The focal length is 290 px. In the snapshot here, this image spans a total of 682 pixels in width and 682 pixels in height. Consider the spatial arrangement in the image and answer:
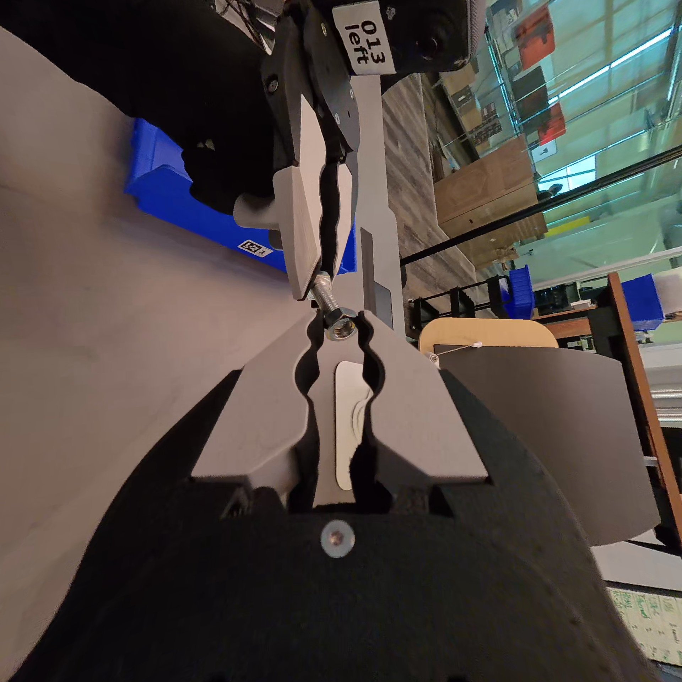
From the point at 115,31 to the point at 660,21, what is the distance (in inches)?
259.68

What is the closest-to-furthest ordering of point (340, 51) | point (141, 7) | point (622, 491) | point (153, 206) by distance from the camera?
point (141, 7) < point (340, 51) < point (153, 206) < point (622, 491)

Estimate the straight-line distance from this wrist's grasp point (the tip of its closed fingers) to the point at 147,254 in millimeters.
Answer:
295

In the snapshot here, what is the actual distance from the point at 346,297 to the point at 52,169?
0.442 metres

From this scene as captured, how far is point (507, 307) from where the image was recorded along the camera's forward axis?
1919mm

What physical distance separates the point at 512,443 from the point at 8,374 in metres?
0.352

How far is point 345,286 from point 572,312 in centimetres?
171.1

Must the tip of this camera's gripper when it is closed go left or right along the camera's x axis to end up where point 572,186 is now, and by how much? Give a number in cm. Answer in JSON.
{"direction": "right", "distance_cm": 359.7}

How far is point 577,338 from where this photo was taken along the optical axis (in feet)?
11.189

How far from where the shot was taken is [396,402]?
82 millimetres

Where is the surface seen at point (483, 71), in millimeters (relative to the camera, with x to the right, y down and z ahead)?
(2019, -3809, 4040)

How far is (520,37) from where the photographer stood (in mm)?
3741

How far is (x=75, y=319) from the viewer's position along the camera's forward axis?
10.62 inches

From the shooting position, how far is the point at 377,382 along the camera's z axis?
0.101 meters

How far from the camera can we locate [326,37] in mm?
166

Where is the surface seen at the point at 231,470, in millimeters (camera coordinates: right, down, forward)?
(-25, 29, 64)

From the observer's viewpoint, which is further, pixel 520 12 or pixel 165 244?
pixel 520 12

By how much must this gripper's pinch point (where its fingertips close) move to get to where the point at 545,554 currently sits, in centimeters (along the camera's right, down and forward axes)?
(3.6, 5.3, -10.1)

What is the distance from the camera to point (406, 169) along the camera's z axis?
2.902m

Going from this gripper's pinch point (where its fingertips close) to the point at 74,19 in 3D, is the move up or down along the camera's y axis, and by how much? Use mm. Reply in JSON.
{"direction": "up", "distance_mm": 158}

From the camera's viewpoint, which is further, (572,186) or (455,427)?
(572,186)

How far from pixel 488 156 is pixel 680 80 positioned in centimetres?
333.2

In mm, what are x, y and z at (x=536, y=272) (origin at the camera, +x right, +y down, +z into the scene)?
(3090, -1073, 4514)

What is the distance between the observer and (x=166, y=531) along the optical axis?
0.054m

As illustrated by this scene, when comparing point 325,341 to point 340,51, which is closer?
point 340,51

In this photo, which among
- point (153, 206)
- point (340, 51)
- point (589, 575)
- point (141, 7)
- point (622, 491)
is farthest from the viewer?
point (622, 491)

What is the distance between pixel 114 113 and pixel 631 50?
21.382 feet
